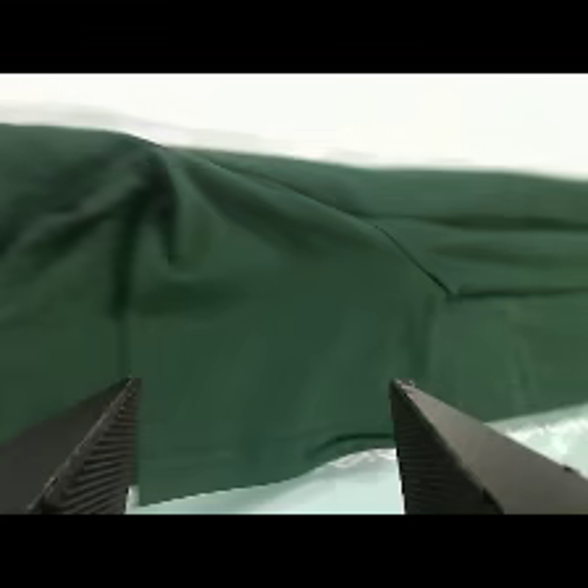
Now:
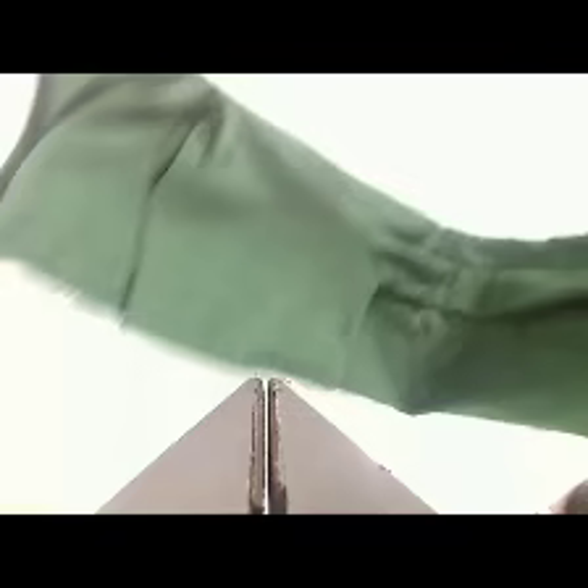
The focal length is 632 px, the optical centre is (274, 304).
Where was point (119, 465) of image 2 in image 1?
out of view
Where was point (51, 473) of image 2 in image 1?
out of view
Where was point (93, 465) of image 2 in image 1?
out of view
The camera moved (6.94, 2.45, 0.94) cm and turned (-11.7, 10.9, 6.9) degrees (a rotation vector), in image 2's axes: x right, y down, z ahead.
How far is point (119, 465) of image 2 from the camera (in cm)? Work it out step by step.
Same point in image 1: out of view, so can't triangulate
Depth by eye: about 36.5 cm
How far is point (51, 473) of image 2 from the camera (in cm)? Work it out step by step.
Same point in image 1: out of view, so can't triangulate
Depth by eye: about 34.1 cm
